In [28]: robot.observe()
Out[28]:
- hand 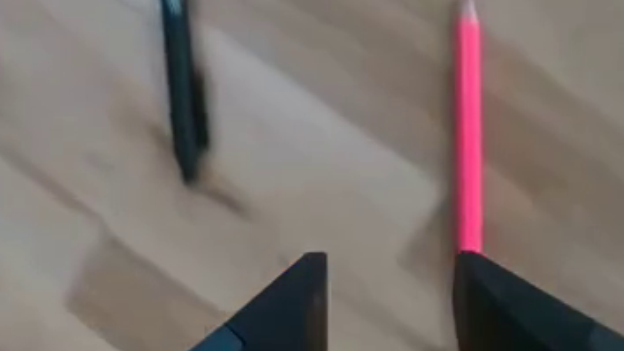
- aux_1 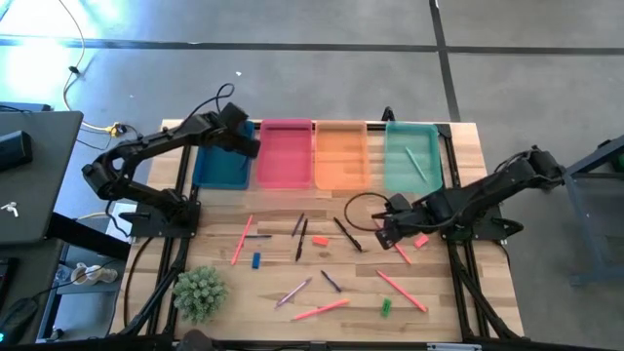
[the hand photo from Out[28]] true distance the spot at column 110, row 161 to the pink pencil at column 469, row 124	14.1 centimetres.
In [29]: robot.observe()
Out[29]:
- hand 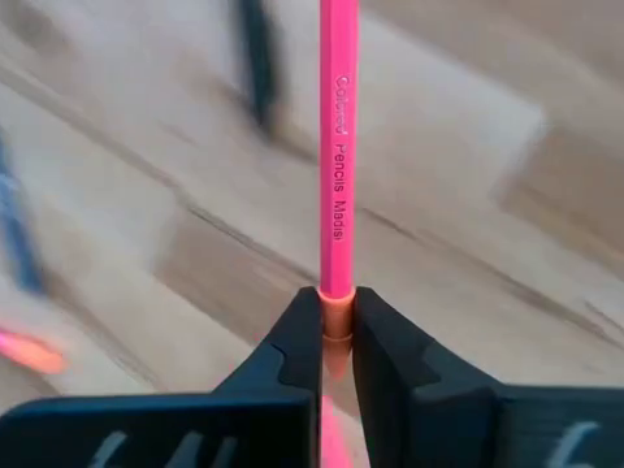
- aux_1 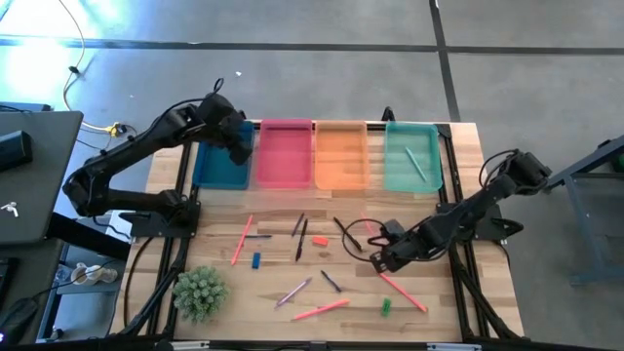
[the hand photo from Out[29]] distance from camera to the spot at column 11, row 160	19.7 centimetres.
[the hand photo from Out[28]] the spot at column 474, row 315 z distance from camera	9.0 centimetres.
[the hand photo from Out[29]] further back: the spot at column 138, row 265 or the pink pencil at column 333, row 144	The spot at column 138, row 265.
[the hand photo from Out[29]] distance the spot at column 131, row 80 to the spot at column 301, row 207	9.0 centimetres.
